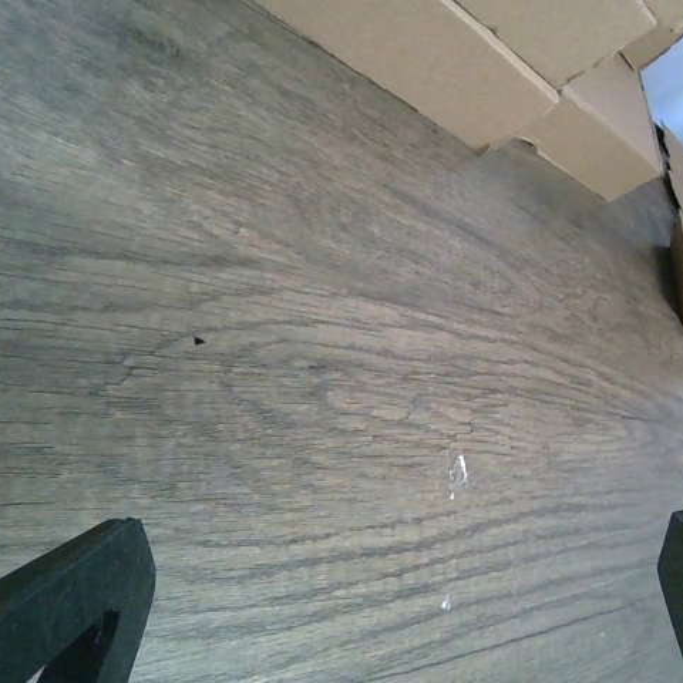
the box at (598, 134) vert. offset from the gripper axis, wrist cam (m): up by 0.040
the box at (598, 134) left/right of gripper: right
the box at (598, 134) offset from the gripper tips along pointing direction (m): 0.379
